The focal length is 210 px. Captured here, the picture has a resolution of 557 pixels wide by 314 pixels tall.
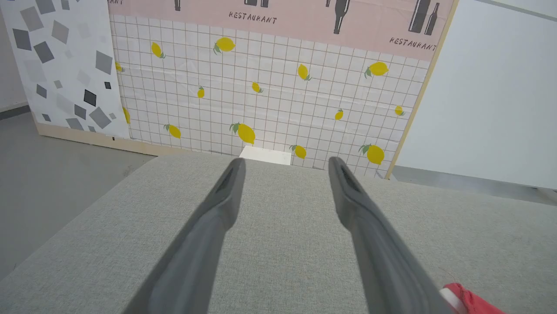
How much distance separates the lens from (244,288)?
21.7 centimetres

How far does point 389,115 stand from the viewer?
87.9 centimetres

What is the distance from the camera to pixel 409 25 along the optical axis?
737 mm

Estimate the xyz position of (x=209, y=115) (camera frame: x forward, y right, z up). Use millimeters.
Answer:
(954, -309, 150)

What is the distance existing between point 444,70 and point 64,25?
1.680 metres

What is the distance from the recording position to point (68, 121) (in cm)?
105.7

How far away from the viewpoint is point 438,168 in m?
1.161

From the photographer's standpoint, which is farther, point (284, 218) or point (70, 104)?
point (70, 104)

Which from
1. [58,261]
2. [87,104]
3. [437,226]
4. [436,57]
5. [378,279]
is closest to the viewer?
[378,279]

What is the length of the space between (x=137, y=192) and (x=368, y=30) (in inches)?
33.78

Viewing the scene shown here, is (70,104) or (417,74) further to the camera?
(70,104)

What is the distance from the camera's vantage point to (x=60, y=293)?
0.195 meters

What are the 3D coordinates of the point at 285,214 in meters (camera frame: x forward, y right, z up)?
(0.318, 0.013, -0.099)

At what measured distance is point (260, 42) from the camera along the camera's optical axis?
802 millimetres

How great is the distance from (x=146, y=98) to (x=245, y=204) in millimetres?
880

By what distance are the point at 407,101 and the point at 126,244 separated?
3.211ft

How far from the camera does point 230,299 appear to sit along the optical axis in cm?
20.6

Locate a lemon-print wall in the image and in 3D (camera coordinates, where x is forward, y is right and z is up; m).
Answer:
(270, 87), at (0.874, -0.030, 0.251)
